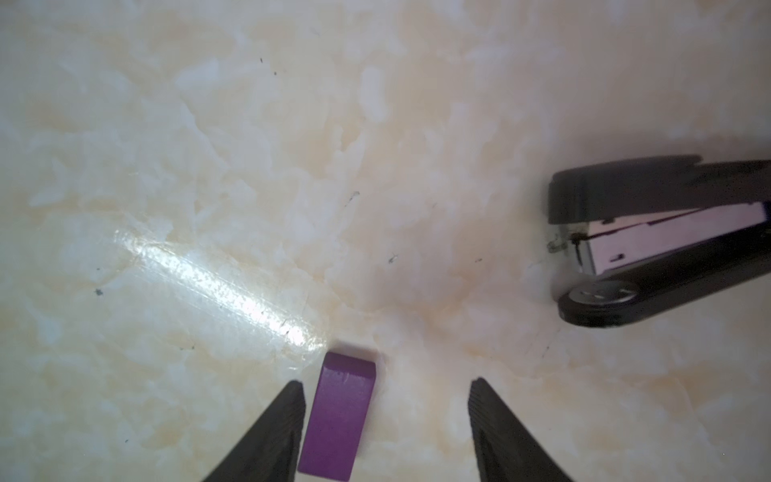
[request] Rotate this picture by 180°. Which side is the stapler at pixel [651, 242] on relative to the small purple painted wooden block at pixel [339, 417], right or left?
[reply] left
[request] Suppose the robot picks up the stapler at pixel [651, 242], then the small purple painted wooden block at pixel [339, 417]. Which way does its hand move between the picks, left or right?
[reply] left
